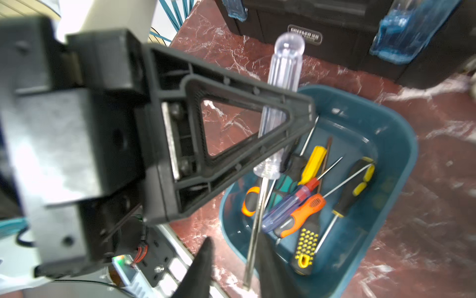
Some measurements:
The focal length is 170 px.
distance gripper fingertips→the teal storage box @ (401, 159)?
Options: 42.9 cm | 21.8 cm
21.8 cm
